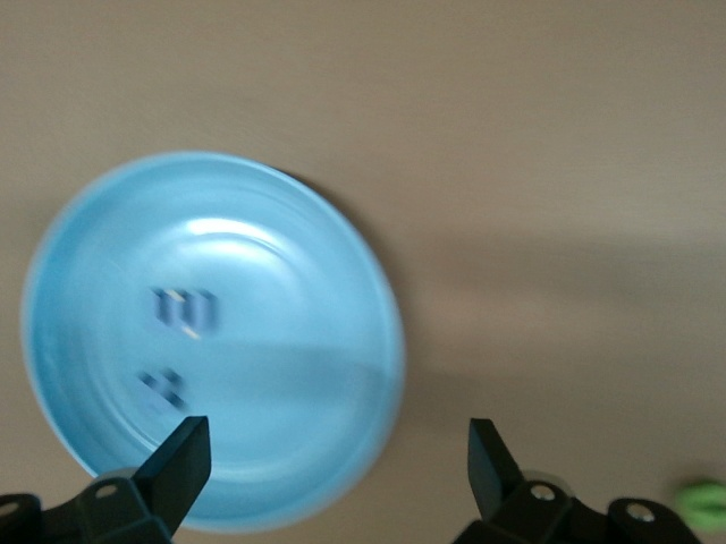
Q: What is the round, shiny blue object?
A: It is a plate or shallow dish.
Q: distance from camera to the surface at <415, 138>?
A: about 9.0 inches
Q: How far into the scene is the blue plate at <285, 285>, counting from the camera?
A: about 9.4 inches
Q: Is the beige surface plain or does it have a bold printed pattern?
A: The beige surface is plain, with only soft shadows and lighter patches on it.
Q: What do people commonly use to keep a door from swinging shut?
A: A doorstop
Q: Give me the difference in range between the surface at <526, 320> and the surface at <22, 511>, the first being farther.
A: about 5.5 inches
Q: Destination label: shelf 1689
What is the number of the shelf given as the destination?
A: The destination is shelf 1689.
Q: From the camera's point of view, is the surface at <576, 236> more than 14 inches away?
A: no
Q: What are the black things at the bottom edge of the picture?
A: They are the fingers of a gripper.
